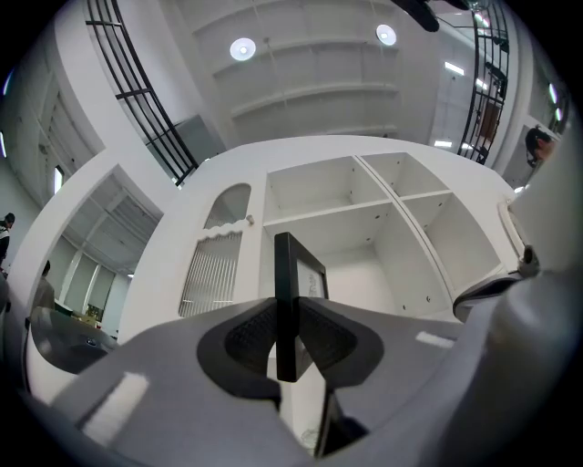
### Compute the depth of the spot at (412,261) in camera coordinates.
Roughly 28.7 centimeters.

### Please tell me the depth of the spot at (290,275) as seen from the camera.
Roughly 10.5 centimeters.

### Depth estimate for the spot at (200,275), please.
The spot at (200,275) sits about 33.5 centimeters away.

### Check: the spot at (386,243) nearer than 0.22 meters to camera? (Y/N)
N

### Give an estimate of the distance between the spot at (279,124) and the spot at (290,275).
I get 455.1 centimeters.

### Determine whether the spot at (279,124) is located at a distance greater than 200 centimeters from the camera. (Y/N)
Y

